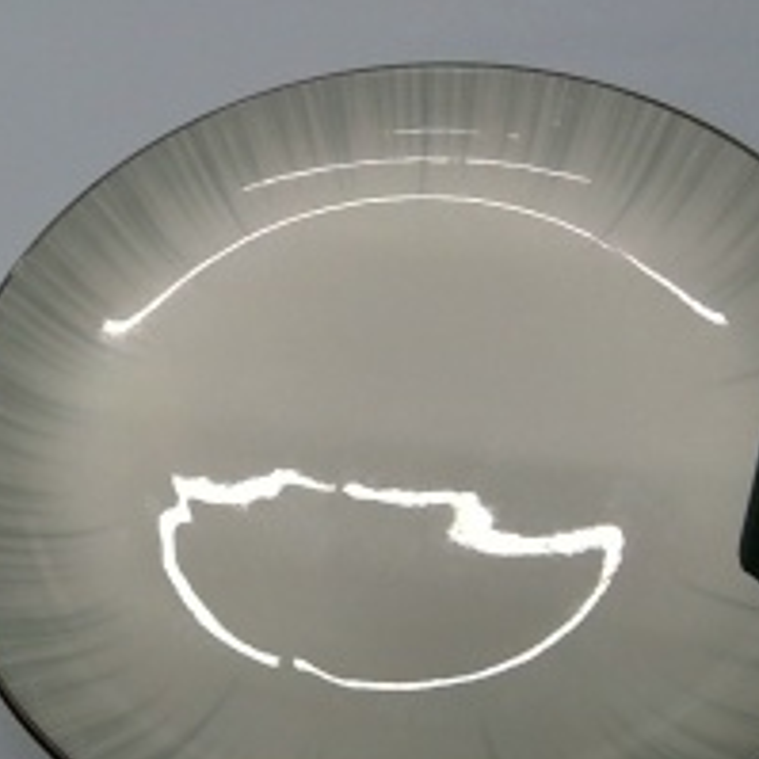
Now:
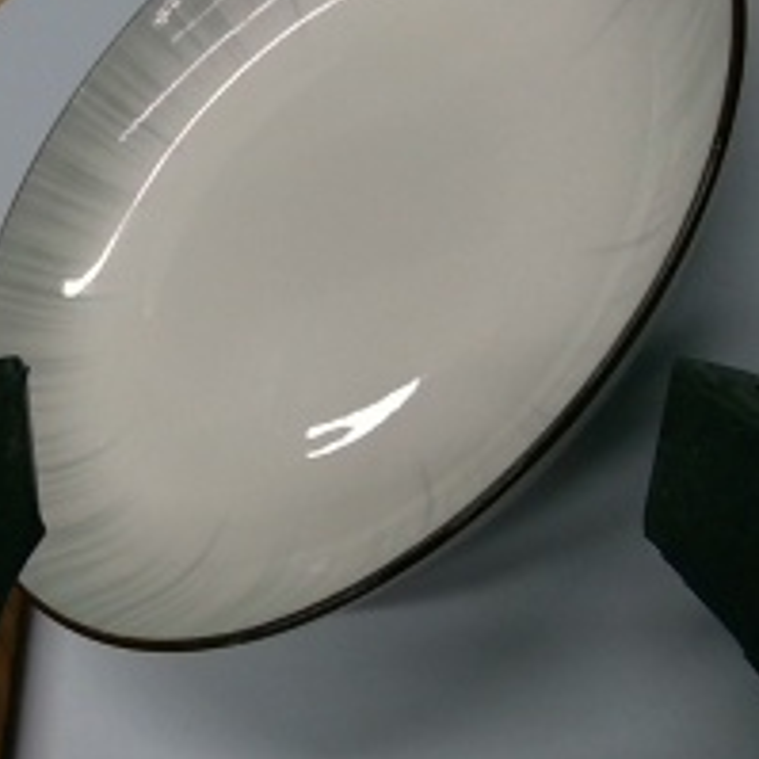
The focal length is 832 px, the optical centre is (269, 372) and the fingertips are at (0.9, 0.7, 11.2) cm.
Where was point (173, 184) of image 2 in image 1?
[236, 271]
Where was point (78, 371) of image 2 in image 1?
[72, 425]
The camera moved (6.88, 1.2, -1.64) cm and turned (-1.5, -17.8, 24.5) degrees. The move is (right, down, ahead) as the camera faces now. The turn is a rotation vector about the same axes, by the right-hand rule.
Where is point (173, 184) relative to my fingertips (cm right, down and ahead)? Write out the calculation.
Same point in image 1: (236, 271)
Lens distortion: small
Corrected for the turn = (236, 271) rotated by (1.5, 17.8, -24.5) degrees = (446, 214)
Shift in x = 446 − 173 = 273 px
Pixels from centre = 446 − 269 = 177 px
Depth = (focal length × move right − pixels from centre × move ahead) / shift = (832 × 6.88 − 177 × (-1.64)) / 273 = (5724.16 − (-290.28)) / 273 = 6014.44 / 273 = 22.0 cm
Right of the camera = (x − centre x) × depth / focal length = (173 − 269) × 22.0 / 832 = -2.5 cm
Down from the camera = (y − centre y) × depth / focal length = (184 − 372) × 22.0 / 832 = -5.0 cm
From the fingertips = (right, down, depth) − fingertips = (-2.5, -5.0, 22.0) − (0.9, 0.7, 11.2) = (-3.4, -5.7, 10.8) cm
Between the fingers? no
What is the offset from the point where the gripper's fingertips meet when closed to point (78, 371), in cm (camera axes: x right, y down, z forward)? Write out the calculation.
Same point in image 1: (72, 425)
Lens distortion: small
Corrected for the turn = (72, 425) rotated by (1.5, 17.8, -24.5) degrees = (361, 424)
Shift in x = 361 − 78 = 283 px
Pixels from centre = 361 − 269 = 92 px
Depth = (focal length × move right − pixels from centre × move ahead) / shift = (832 × 6.88 − 92 × (-1.64)) / 283 = (5724.16 − (-150.88)) / 283 = 5875.04 / 283 = 20.8 cm
Right of the camera = (x − centre x) × depth / focal length = (78 − 269) × 20.8 / 832 = -4.8 cm
Down from the camera = (y − centre y) × depth / focal length = (371 − 372) × 20.8 / 832 = 0.0 cm
From the fingertips = (right, down, depth) − fingertips = (-4.8, 0.0, 20.8) − (0.9, 0.7, 11.2) = (-5.7, -0.7, 9.6) cm
Between the fingers? no
